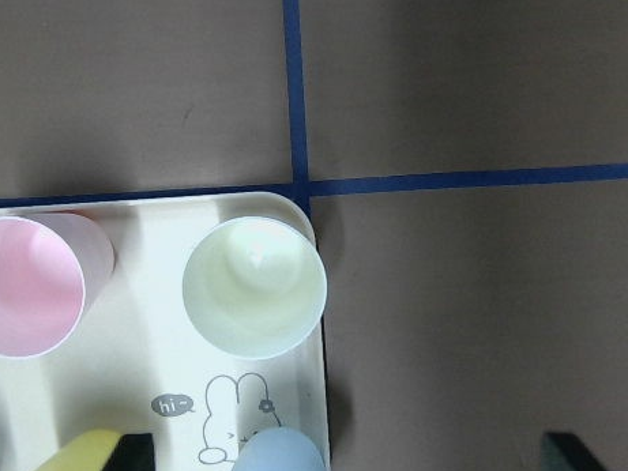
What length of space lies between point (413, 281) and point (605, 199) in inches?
5.24

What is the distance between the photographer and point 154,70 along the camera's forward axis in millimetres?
392

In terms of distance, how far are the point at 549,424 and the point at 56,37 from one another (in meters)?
0.409

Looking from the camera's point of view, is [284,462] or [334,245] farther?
[334,245]

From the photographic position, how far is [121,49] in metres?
0.390

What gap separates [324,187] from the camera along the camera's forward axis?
406mm

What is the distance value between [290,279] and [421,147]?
0.393 ft

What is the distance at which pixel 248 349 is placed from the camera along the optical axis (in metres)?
0.350

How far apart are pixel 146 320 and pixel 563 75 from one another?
31.0 cm

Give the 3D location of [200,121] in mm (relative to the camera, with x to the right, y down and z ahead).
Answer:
(-72, -72, 398)

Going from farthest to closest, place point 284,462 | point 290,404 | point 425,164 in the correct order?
point 290,404, point 425,164, point 284,462

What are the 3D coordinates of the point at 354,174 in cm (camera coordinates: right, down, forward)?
(2.6, -3.9, 40.4)

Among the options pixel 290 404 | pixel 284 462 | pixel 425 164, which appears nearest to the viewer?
pixel 284 462

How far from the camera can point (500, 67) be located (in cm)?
39.3

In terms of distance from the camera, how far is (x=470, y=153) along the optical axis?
402 mm

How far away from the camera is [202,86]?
1.293ft

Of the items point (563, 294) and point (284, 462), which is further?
point (563, 294)

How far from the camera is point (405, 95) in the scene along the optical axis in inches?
15.59

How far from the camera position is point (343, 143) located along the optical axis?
40.1 centimetres

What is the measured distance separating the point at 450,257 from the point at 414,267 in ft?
0.078

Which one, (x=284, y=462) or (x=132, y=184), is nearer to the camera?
(x=284, y=462)

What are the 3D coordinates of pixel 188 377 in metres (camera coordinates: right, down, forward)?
(-0.084, 0.096, 0.427)

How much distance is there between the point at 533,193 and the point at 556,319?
8.5 centimetres
